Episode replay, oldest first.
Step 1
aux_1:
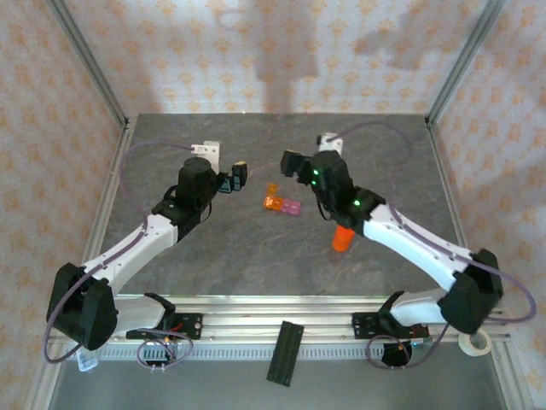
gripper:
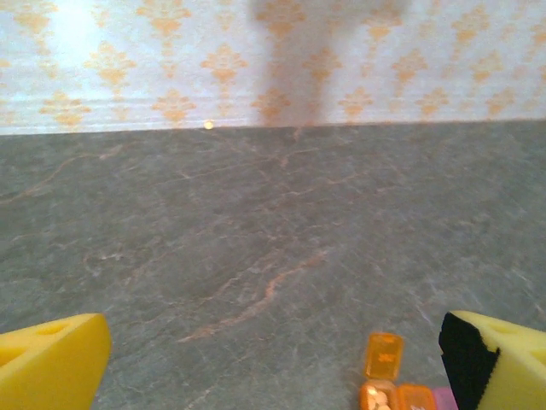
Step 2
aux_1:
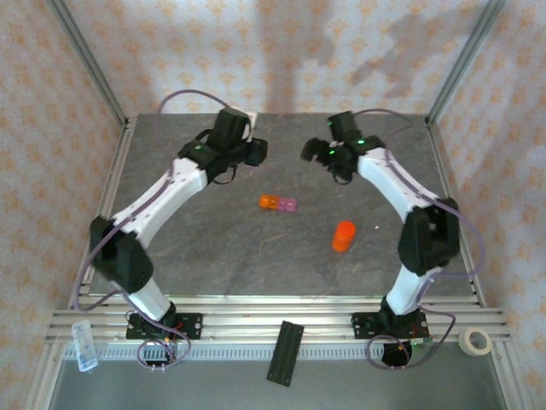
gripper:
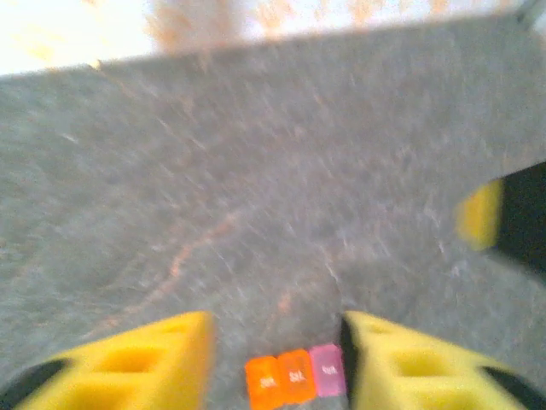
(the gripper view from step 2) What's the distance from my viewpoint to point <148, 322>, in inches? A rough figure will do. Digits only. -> 12
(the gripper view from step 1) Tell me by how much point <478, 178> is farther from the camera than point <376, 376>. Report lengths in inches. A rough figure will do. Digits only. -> 9
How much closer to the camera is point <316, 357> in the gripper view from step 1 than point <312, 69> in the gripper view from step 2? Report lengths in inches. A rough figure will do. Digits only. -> 6
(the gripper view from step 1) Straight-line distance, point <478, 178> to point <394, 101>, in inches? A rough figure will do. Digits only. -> 7
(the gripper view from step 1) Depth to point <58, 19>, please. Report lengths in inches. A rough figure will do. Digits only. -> 15
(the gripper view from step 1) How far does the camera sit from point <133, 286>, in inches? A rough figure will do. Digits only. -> 13
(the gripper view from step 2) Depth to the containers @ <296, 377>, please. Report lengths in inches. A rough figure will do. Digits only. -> 11
